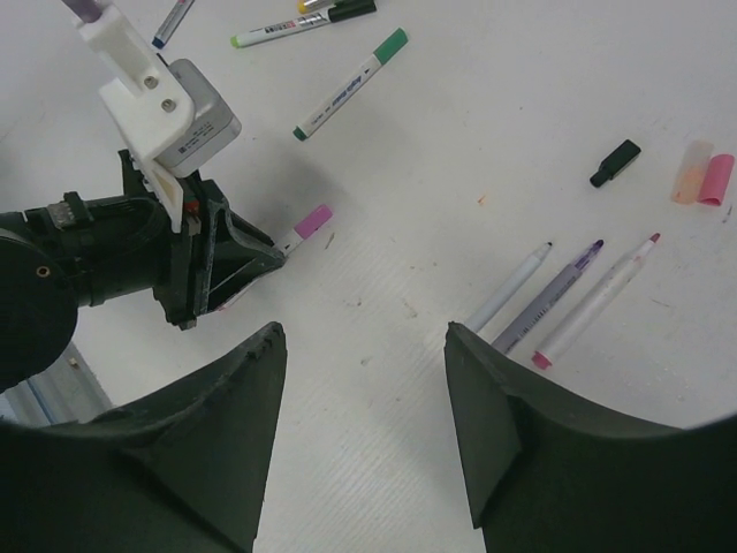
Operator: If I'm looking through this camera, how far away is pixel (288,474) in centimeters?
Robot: Roughly 32.4 centimetres
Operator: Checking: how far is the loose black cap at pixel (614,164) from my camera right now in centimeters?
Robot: Roughly 29.1 centimetres
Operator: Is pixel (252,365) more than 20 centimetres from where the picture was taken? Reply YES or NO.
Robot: NO
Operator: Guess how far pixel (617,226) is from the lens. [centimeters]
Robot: Roughly 29.2 centimetres
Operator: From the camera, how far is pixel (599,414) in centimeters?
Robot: Roughly 7.6 centimetres
